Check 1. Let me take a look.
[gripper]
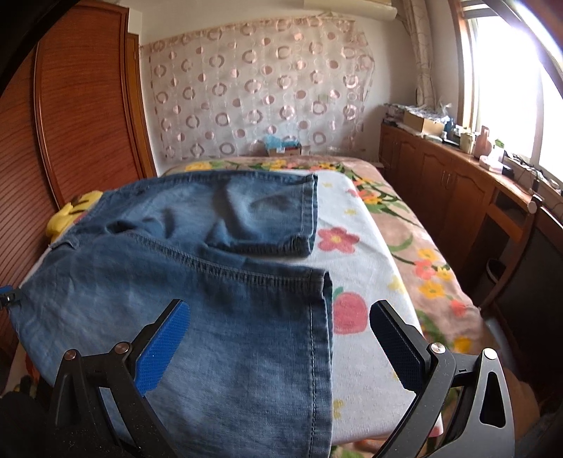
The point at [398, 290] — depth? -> 8 inches
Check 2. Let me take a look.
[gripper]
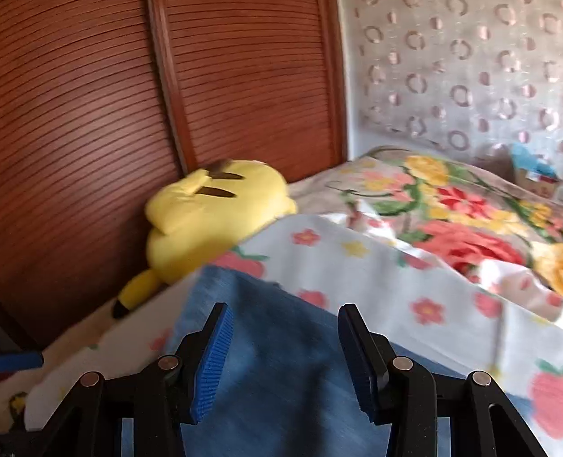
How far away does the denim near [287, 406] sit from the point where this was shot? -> 8 inches
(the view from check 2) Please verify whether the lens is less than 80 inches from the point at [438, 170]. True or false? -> True
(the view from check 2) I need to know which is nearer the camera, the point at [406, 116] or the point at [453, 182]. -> The point at [453, 182]
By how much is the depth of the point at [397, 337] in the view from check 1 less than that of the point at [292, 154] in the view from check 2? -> 38 inches
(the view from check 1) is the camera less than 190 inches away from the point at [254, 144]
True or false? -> True
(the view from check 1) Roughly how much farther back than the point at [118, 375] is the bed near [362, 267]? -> 7 inches
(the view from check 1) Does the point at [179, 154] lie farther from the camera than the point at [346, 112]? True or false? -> True
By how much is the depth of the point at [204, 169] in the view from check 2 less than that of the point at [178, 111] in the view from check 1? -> 39 inches
